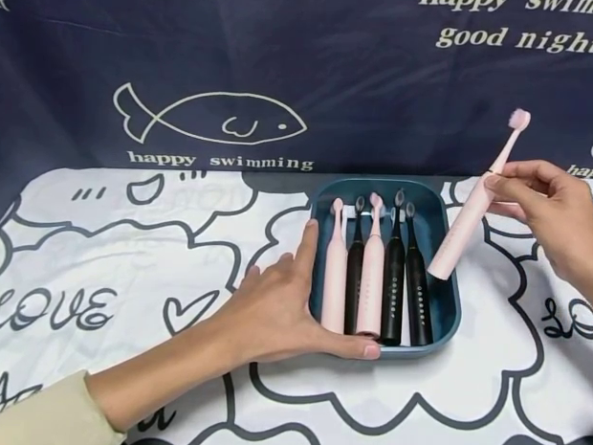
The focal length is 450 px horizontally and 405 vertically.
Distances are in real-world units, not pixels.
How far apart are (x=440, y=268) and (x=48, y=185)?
0.552 metres

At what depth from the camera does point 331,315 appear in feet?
1.562

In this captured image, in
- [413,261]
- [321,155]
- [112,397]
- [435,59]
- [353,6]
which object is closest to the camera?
[112,397]

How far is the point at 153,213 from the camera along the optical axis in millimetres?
647

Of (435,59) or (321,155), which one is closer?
(435,59)

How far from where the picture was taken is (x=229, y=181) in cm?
67.5

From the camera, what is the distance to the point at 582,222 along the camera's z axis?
363mm

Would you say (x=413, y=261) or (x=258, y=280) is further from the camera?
(x=413, y=261)

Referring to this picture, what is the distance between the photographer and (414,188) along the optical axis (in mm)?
569

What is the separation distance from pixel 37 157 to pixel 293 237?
37.1 centimetres

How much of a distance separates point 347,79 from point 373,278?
0.254m

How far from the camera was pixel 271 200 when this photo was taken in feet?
2.113

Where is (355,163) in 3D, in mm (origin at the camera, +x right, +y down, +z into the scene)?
(86, -94, 643)

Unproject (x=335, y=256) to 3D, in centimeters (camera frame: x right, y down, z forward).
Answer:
(4.6, 4.3, 52.1)

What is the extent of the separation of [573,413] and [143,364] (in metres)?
0.405

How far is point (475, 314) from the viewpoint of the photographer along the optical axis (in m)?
0.505

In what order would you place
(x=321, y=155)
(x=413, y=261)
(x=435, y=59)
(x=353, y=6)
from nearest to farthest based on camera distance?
(x=353, y=6)
(x=435, y=59)
(x=413, y=261)
(x=321, y=155)

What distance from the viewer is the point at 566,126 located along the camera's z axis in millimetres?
539

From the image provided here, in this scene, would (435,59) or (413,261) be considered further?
(413,261)

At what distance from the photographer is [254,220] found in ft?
2.043

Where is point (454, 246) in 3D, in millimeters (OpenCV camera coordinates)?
(163, 28, 452)

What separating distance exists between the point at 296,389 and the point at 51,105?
48.2 centimetres

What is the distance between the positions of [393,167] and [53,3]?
44.5 centimetres
